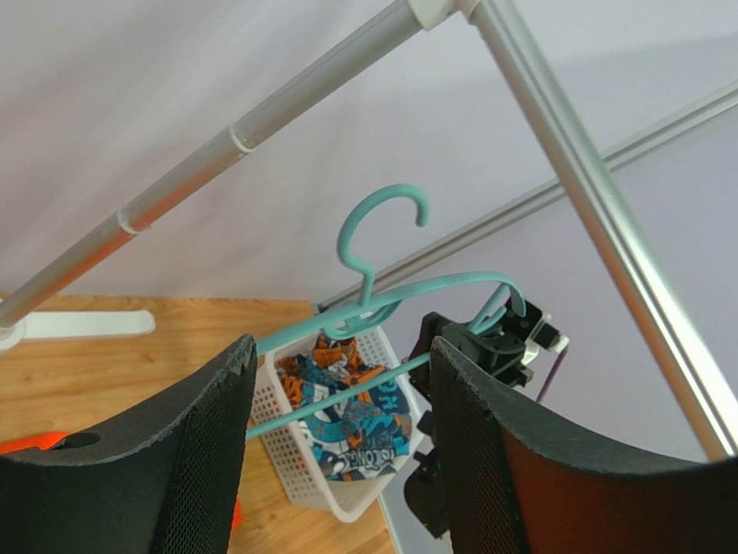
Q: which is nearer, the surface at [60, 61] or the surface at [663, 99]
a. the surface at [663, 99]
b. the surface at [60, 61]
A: b
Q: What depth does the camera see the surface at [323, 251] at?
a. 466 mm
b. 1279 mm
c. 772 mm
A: c
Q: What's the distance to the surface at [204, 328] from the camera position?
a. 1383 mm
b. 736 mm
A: b
